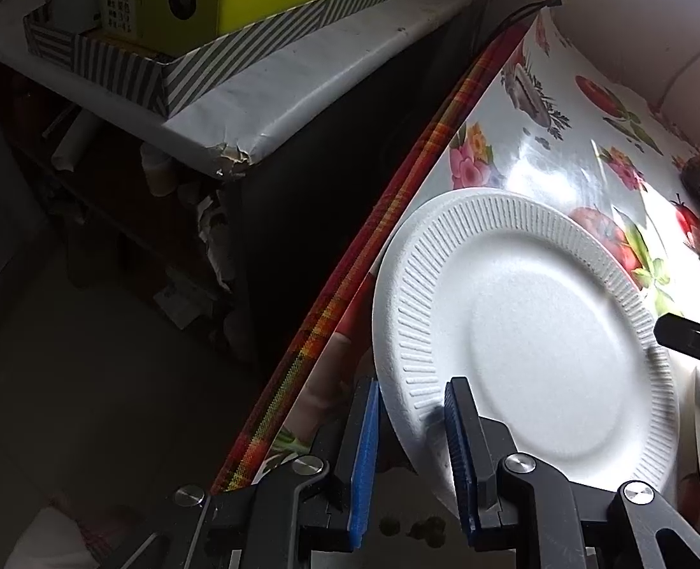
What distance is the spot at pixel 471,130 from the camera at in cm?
19.2
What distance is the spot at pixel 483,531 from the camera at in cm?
6.3
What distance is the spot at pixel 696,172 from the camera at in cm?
27.6
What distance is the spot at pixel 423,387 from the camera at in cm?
12.2
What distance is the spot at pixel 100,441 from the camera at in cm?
62.0
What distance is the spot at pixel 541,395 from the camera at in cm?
14.4
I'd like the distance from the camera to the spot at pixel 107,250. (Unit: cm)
75.7
